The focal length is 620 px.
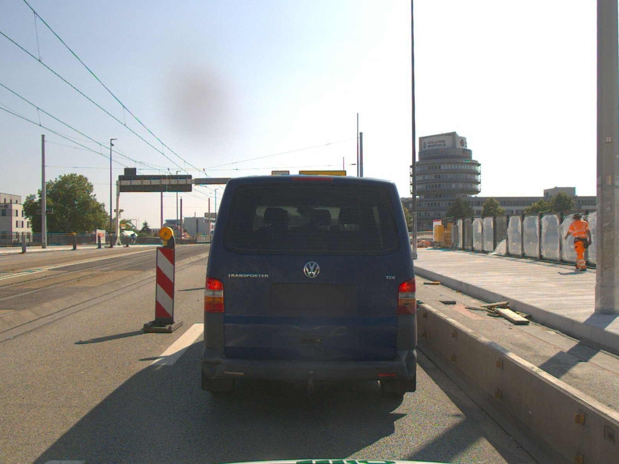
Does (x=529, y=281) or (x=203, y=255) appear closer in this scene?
(x=529, y=281)

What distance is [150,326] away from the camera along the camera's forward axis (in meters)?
9.23

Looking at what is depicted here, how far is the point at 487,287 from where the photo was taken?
584 inches

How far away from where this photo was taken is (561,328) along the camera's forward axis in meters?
10.4

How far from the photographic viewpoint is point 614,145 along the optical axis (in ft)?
34.0

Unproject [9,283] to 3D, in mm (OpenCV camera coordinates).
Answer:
(-7173, 1177, 14994)

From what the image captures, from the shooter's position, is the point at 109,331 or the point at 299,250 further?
the point at 109,331

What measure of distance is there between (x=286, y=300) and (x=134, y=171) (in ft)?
251

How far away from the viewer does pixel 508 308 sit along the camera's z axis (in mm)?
12503

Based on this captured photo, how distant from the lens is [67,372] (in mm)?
6614

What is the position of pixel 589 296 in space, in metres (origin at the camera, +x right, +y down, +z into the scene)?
(5.63, 1.24, 12.55)

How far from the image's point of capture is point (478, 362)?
591 cm

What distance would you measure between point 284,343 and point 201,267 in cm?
1929

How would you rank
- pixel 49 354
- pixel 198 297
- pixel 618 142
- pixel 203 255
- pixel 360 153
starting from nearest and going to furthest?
pixel 49 354 < pixel 618 142 < pixel 198 297 < pixel 203 255 < pixel 360 153

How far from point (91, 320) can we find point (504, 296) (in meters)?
8.46

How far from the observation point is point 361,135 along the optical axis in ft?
184

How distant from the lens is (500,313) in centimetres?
1263

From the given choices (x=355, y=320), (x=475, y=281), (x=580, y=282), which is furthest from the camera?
(x=475, y=281)

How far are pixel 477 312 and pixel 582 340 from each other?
3.31m

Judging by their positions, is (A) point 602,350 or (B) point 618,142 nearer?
(A) point 602,350

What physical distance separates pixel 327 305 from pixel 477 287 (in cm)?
1136

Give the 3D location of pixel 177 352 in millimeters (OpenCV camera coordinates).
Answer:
(-1635, 1428, 7779)

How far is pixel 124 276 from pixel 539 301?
10765 millimetres
